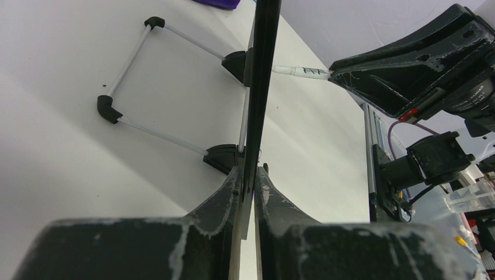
* **the white marker sideways correction:** right by 5.8 centimeters
* **the white marker offset from the fingertips along pointing direction:** 13.9 centimeters
